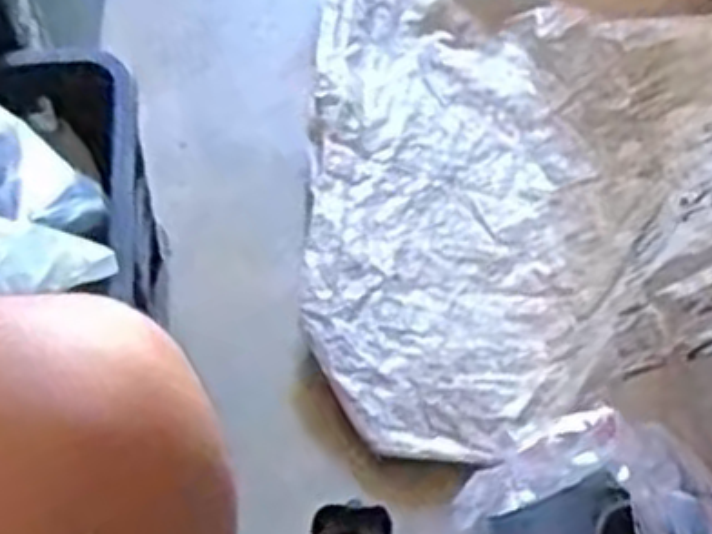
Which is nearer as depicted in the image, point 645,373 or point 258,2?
point 645,373

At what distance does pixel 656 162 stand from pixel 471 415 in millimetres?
231

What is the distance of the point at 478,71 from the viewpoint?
3.339 ft

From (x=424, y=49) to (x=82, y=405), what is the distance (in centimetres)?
66.8

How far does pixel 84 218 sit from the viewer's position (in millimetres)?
725

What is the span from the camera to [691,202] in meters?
0.794

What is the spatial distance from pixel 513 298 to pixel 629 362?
12.6 centimetres

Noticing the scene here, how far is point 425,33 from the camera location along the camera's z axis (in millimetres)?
1035

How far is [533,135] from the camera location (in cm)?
97.2

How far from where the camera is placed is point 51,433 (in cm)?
41.2

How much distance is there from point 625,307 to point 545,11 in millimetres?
344

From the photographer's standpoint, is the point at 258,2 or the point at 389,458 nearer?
the point at 389,458

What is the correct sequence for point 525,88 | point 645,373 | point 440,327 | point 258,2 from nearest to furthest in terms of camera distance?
point 645,373, point 440,327, point 525,88, point 258,2

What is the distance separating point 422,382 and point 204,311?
17.3 centimetres

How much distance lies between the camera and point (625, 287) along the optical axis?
0.808 metres

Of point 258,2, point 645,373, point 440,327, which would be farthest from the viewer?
point 258,2

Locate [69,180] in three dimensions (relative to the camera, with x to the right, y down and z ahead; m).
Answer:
(-0.167, -0.050, 0.745)

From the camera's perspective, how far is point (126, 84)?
808mm

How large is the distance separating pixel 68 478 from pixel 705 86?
60.6 cm

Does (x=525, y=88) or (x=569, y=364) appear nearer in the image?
(x=569, y=364)

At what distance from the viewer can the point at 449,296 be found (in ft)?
2.889

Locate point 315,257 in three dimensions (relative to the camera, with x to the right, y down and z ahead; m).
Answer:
(-0.027, -0.006, 0.878)

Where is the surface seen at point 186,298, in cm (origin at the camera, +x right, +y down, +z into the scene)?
(-12.2, 2.4, 90.6)
